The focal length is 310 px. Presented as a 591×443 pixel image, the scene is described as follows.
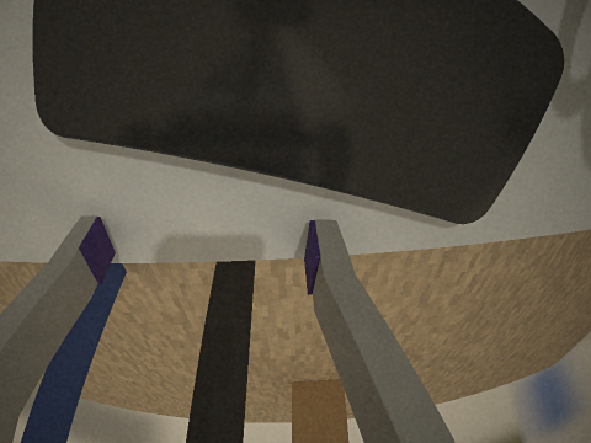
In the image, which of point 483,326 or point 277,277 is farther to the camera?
point 483,326

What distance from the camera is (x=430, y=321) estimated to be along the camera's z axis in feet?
6.46

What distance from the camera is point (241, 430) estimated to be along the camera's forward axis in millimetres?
392

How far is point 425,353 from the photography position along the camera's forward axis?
7.626ft

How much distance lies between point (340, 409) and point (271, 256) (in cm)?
273.4

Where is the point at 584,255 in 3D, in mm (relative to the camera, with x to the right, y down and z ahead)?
(2374, 266, 1701)

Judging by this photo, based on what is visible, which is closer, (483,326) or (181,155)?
(181,155)

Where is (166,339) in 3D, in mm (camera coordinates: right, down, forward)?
(-922, 868, 1974)

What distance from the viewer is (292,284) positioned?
5.252ft

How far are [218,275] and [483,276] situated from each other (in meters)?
1.75

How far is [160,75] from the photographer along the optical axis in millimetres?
64

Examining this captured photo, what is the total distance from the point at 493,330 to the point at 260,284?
215.2 centimetres

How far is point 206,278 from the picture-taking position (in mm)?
1545

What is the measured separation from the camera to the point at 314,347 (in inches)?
81.79

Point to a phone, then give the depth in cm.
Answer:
(308, 89), 7.0 cm

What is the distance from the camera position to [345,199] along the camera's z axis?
10.1 centimetres

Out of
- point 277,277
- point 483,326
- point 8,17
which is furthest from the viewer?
point 483,326

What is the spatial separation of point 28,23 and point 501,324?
118.25 inches
